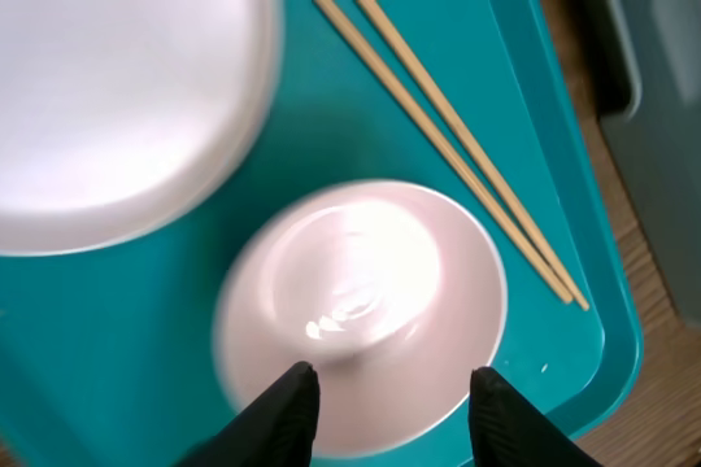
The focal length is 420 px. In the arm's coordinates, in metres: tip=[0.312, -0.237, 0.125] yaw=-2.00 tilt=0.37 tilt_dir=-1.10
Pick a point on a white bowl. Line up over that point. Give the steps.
White bowl: pixel (364, 293)
Going straight down, the gripper lands at: (336, 261)
Gap right in the picture ≈ 0.015 m
Gap up in the picture ≈ -0.018 m
Picture right, in the arm's axes = (cos(yaw), sin(yaw)) = (cos(-2.00), sin(-2.00)) = (-0.416, -0.909)
Picture up, in the arm's axes = (-sin(yaw), cos(yaw)) = (0.909, -0.416)
Move = gap right · picture right + gap up · picture up = 0.015 · (-0.416, -0.909) + (-0.018) · (0.909, -0.416) = (-0.023, -0.006) m
Goal = tip + move = (0.312, -0.237) + (-0.023, -0.006) = (0.289, -0.243) m
Distance to move = √((-0.023)² + (-0.006)²) = 0.024 m
Lined up before moving (within 0.02 m)? 0.024 ≥ 0.02, so no
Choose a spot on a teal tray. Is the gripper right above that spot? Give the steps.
Teal tray: pixel (101, 393)
Going straight down, the gripper lands at: (336, 261)
Gap right in the picture ≈ -0.117 m
Gap up in the picture ≈ -0.067 m
Picture right, in the arm's axes = (cos(yaw), sin(yaw)) = (cos(-2.00), sin(-2.00)) = (-0.416, -0.909)
Picture up, in the arm's axes = (-sin(yaw), cos(yaw)) = (0.909, -0.416)
Move = gap right · picture right + gap up · picture up = -0.117 · (-0.416, -0.909) + (-0.067) · (0.909, -0.416) = (-0.012, 0.134) m
Goal = tip + move = (0.312, -0.237) + (-0.012, 0.134) = (0.300, -0.103) m
Distance to move = √((-0.012)² + 0.134²) = 0.135 m
Lined up (within 0.02 m)? 0.135 ≥ 0.02, so no
